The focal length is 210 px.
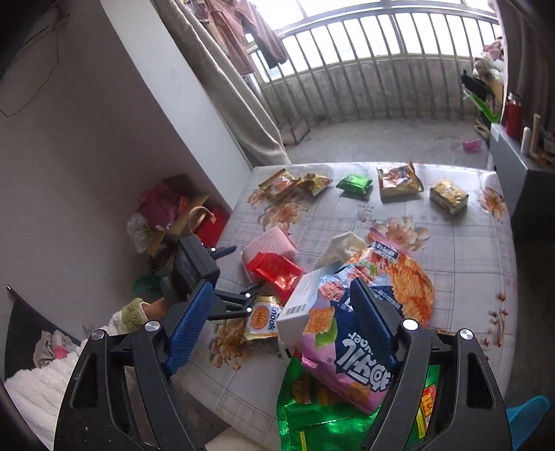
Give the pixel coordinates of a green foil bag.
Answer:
[312,413]

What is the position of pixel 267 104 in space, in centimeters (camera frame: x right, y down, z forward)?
(-17.6, -133.4, 201.3)

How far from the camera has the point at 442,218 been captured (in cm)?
33.3

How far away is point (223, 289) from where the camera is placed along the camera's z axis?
1.471 feet

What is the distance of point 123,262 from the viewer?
1.148 meters

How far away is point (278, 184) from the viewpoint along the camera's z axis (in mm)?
608

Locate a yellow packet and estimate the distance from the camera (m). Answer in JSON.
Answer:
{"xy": [448, 195], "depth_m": 0.326}

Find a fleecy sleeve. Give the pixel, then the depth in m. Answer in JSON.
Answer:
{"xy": [128, 319], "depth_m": 0.317}

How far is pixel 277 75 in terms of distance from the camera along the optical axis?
1777 mm

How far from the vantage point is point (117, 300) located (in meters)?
1.120

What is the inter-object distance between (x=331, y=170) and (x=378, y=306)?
53.6 cm

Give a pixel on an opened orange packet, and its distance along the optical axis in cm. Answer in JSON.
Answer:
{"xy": [399, 182], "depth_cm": 41.6}

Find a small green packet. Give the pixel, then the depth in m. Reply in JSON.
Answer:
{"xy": [354, 183], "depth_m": 0.466}

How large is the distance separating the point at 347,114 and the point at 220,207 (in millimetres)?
1585

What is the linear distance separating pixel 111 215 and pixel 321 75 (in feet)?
6.830

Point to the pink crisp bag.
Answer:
[350,350]

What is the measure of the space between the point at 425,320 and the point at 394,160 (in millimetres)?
1286

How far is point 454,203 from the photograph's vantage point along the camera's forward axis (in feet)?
1.022

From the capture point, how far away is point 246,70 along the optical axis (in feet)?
4.019

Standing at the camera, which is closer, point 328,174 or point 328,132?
point 328,174

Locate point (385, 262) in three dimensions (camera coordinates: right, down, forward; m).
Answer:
(0.126, 0.042, 0.244)

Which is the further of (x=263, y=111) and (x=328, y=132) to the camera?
(x=328, y=132)

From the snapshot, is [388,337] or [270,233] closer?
[388,337]
